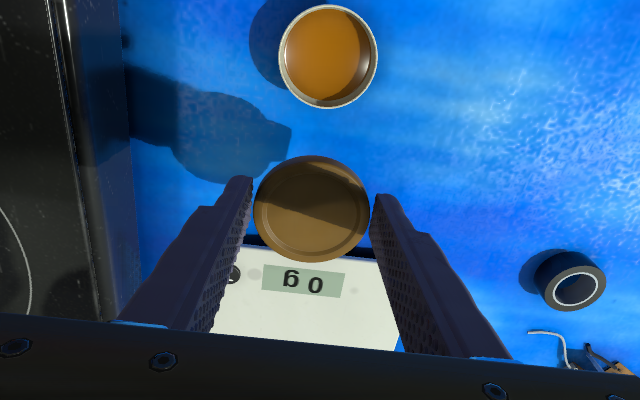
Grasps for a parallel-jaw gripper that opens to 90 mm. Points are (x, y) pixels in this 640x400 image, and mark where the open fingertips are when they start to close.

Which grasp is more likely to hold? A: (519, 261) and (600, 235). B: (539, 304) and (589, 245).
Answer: B

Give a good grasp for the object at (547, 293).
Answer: [[526, 300], [606, 252]]

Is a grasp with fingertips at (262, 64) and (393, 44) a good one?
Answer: Yes

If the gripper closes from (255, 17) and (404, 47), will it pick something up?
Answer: Yes

